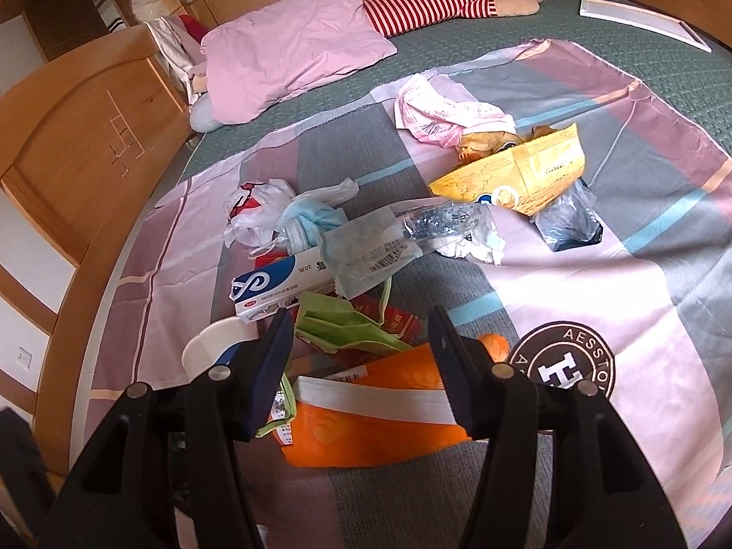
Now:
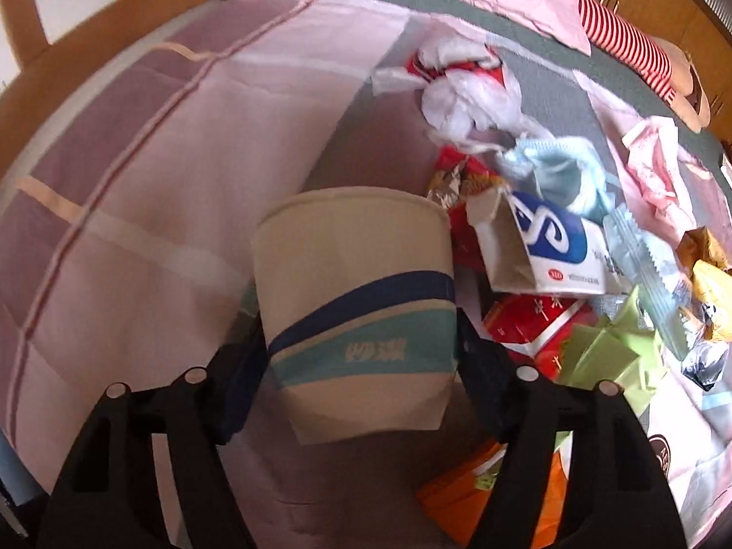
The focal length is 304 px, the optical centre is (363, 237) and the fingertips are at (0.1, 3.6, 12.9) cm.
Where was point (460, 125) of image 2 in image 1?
[266, 237]
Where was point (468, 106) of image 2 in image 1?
[254, 228]
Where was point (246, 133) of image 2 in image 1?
[181, 312]
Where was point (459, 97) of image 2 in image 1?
[246, 228]
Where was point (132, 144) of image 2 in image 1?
[138, 345]
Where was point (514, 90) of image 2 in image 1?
[274, 194]
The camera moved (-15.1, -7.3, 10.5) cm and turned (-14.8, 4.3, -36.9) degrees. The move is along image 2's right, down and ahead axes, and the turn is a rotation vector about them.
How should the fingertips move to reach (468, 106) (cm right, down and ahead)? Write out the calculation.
Same point in image 1: (254, 228)
Lens distortion: too large to triangulate
Depth ≈ 17.4 cm
Right of the camera ≈ 6.7 cm
Down from the camera ≈ -8.4 cm
From the fingertips = (right, down, depth) - fingertips = (6.7, -8.4, 17.4) - (0.1, 3.6, 12.9) = (6.6, -12.0, 4.5) cm
Is that point where the fingertips would close? no
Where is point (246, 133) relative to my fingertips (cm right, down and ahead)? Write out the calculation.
Same point in image 1: (181, 312)
Lens distortion: too large to triangulate
Depth ≈ 19.0 cm
Right of the camera ≈ -8.1 cm
Down from the camera ≈ -7.2 cm
From the fingertips = (right, down, depth) - fingertips = (-8.1, -7.2, 19.0) - (0.1, 3.6, 12.9) = (-8.2, -10.8, 6.1) cm
Is that point where the fingertips would close? no
